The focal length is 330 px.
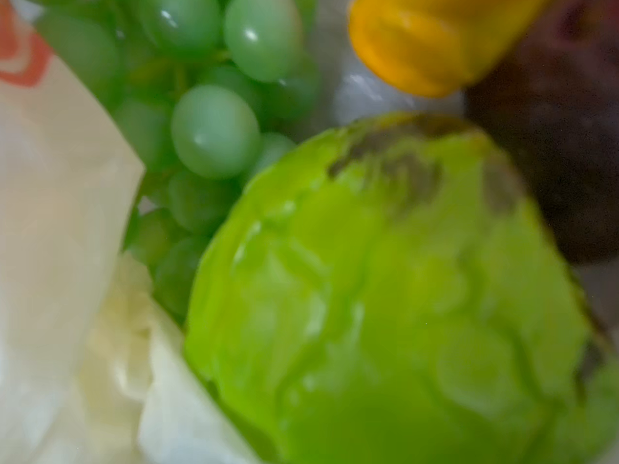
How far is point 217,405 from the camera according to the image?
0.06 m

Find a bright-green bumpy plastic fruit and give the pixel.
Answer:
(403, 318)

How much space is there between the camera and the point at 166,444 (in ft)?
0.20

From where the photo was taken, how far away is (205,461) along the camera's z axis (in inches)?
2.31

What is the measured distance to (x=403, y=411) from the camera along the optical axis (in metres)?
0.05

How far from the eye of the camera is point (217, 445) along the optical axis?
2.29 inches

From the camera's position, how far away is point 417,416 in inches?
2.05

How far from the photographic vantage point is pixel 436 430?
0.173 feet
